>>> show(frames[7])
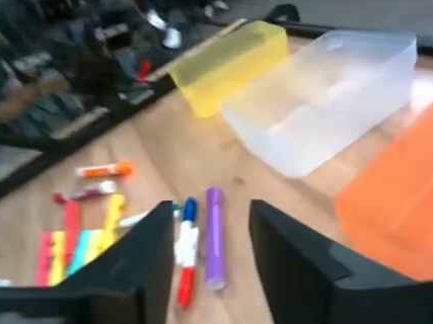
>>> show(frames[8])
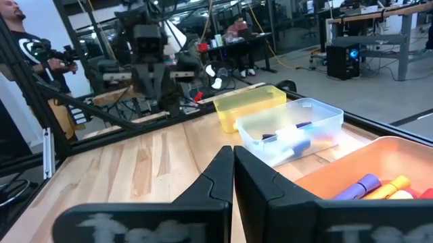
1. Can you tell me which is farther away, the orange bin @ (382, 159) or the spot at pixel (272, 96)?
The spot at pixel (272, 96).
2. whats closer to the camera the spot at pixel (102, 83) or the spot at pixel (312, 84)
The spot at pixel (102, 83).
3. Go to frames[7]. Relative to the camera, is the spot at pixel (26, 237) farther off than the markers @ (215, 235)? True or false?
True.
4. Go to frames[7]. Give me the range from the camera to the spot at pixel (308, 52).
16.9 in.
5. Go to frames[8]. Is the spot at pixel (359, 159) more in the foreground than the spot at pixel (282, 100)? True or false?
True.
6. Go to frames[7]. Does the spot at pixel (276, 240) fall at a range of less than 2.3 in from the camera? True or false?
False.
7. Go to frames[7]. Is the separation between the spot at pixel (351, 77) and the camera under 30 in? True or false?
True.
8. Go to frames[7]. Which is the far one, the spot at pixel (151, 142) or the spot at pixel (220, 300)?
The spot at pixel (151, 142).
